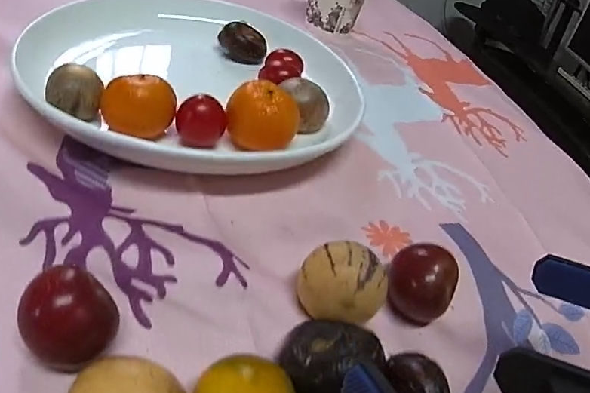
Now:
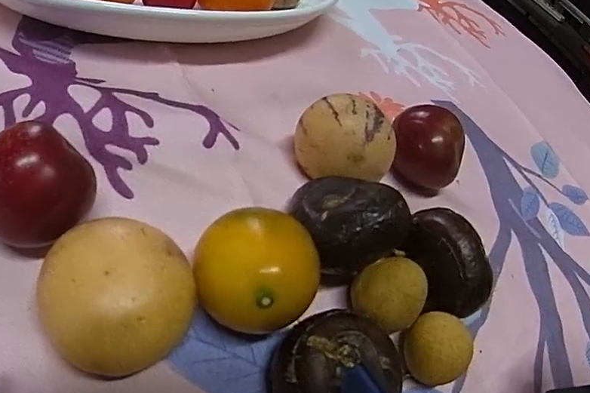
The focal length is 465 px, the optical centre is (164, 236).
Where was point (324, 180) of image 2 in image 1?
[316, 322]
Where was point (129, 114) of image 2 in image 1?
[153, 252]
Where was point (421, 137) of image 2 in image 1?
[415, 275]
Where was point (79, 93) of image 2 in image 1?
[112, 227]
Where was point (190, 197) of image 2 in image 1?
[199, 330]
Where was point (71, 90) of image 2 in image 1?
[105, 224]
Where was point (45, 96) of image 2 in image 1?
[82, 227]
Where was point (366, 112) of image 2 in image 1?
[360, 262]
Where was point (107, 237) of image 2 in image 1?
[122, 376]
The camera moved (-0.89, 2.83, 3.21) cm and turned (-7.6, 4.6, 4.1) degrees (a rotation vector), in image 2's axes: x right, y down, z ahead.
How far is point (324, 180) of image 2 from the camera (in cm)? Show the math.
Match in image 1: (316, 322)
Lens distortion: too large to triangulate
Estimated depth ≈ 16.5 cm
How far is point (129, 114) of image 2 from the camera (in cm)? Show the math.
Match in image 1: (153, 252)
Lens distortion: small
Corrected for the turn = (153, 252) rotated by (7.6, -4.6, -4.1) degrees = (114, 192)
Disparity in y = 192 − 114 = 78 px
Pixels from centre = 192 − 236 = -44 px
Depth = (focal length × move down − pixels from centre × move ahead) ÷ disparity = (465 × 2.83 − (-44) × 3.21) ÷ 78 = (1315.95 − (-141.24)) ÷ 78 = 1457.19 ÷ 78 = 18.7 cm
